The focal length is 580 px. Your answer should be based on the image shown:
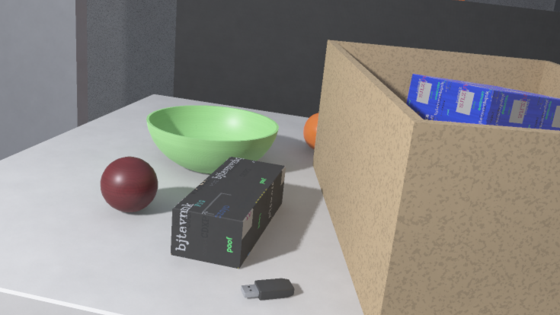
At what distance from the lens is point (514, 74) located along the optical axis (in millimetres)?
768

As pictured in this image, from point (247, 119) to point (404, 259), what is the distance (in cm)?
45.1

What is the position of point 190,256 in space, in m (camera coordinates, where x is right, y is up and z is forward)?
(-0.080, -0.088, 0.520)

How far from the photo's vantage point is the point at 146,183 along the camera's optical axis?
22.81 inches

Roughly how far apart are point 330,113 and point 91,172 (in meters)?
0.291

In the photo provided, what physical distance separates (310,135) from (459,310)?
45.1 cm

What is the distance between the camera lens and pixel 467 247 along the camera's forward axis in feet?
1.317

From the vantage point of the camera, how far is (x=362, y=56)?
74.9 cm

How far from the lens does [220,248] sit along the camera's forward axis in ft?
1.672

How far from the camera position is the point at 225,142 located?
672mm

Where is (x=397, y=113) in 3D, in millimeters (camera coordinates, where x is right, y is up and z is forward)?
(82, 31, 409)

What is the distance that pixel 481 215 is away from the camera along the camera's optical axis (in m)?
0.394

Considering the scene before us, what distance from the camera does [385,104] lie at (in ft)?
1.455

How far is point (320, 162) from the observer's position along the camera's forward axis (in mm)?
735

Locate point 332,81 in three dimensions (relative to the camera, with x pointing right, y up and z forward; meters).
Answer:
(0.062, 0.090, 0.688)

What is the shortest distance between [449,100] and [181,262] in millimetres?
304

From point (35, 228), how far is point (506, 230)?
412 millimetres

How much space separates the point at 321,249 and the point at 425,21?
0.653 m
